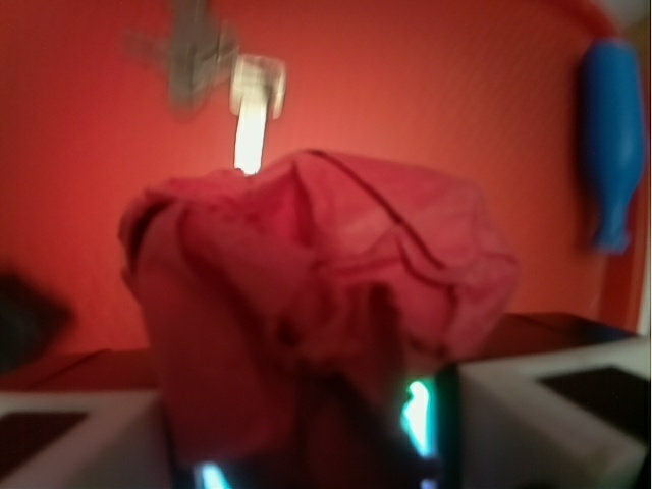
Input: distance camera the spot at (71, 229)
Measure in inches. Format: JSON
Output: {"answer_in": 6.1}
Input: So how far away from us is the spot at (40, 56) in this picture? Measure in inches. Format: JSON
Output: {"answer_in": 6.1}
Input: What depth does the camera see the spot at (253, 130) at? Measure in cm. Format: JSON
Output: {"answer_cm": 16.2}
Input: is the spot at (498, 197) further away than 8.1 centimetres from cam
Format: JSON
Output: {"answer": true}
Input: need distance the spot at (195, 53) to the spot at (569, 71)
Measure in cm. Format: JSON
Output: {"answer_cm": 20.7}
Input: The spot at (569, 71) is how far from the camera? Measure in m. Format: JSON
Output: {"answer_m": 0.177}
